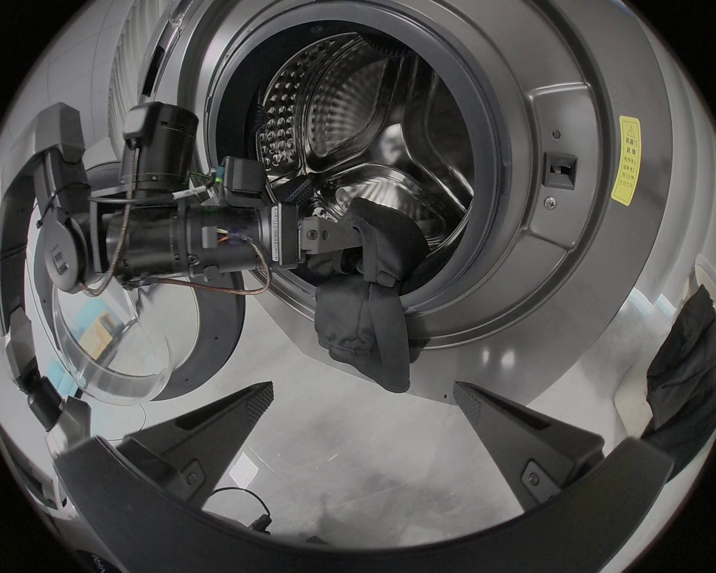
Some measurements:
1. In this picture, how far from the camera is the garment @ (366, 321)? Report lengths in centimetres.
23.4 cm
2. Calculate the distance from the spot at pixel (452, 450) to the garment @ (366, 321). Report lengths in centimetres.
36.1 cm
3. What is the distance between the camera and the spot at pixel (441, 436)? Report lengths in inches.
13.1 in
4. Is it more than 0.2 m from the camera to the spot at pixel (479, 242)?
no
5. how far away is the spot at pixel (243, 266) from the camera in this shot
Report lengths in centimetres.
14.0 cm
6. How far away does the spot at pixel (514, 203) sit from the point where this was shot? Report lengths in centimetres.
9.8 cm
